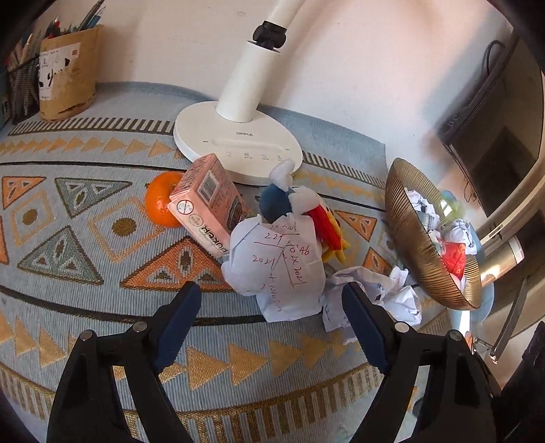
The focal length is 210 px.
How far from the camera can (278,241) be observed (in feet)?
0.35

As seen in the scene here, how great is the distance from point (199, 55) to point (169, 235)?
9.93 inches

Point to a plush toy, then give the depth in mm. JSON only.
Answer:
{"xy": [300, 208], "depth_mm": 126}

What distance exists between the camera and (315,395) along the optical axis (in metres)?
0.11

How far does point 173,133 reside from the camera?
0.20 meters

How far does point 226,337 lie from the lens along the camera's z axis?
4.56 inches

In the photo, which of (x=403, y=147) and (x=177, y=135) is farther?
(x=403, y=147)

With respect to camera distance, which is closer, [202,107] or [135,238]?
[135,238]

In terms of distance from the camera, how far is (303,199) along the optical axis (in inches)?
4.96

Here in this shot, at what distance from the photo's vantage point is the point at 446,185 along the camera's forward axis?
553 mm

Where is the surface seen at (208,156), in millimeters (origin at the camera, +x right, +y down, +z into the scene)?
(-40, -46, 126)

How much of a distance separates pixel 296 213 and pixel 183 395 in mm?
130

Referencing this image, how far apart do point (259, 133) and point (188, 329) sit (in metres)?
0.22

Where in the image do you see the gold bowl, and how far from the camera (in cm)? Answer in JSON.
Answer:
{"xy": [419, 252], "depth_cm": 17.9}

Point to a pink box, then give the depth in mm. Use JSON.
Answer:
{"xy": [204, 201], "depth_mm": 112}

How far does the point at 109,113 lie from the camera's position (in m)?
0.17

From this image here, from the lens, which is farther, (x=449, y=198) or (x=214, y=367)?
(x=449, y=198)

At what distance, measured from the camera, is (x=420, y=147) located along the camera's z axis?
15.80 inches

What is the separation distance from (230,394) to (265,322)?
0.06m

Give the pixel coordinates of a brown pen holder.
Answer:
[66,73]

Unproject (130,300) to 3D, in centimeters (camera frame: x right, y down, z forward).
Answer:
(-8.5, 4.4, 10.2)

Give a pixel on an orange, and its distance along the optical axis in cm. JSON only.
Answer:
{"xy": [160, 199], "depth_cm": 11.8}
